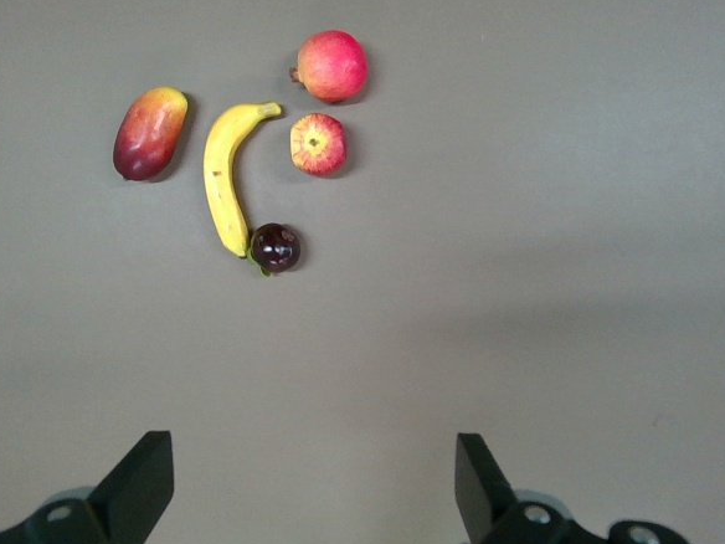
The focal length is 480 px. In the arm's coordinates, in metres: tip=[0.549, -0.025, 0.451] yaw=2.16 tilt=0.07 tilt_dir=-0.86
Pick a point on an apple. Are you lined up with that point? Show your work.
Apple: at (317, 134)
Where the gripper would land: (361, 290)
Gap right in the picture ~ -0.045 m
Gap up in the picture ~ 0.183 m
Picture right, in the arm's axes = (cos(yaw), sin(yaw)) = (cos(2.16), sin(2.16)) = (-0.556, 0.831)
Picture up, in the arm's axes = (-sin(yaw), cos(yaw)) = (-0.831, -0.556)
Move = gap right * picture right + gap up * picture up = -0.045 * (-0.556, 0.831) + 0.183 * (-0.831, -0.556) = (-0.127, -0.139) m
Target = tip + move = (0.549, -0.025) + (-0.127, -0.139) = (0.422, -0.164) m
Distance to move = sqrt((-0.127)**2 + (-0.139)**2) = 0.188 m
Lined up (within 0.02 m)? 0.188 >= 0.02, so no
